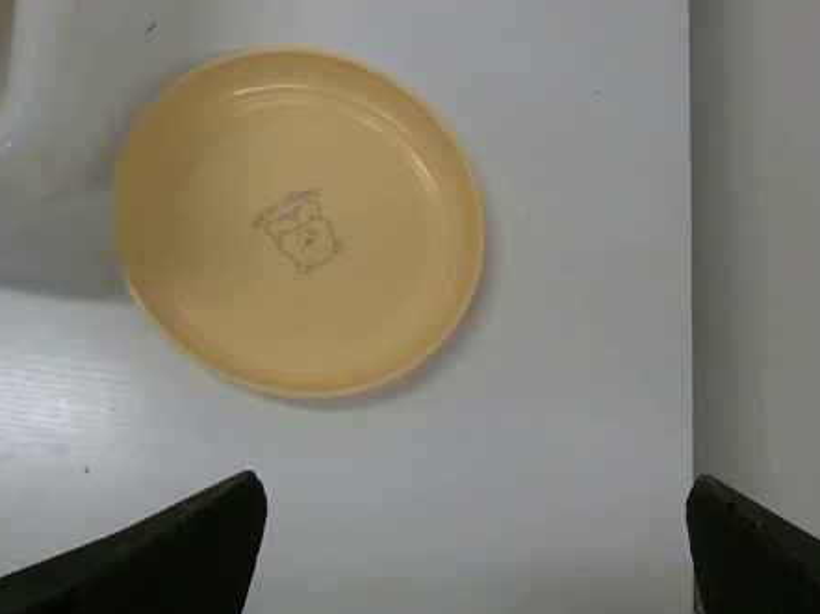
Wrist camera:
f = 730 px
- Find a plate. Give the pixel, then the depth in centimeters.
- (303, 223), 41 cm
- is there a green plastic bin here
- no
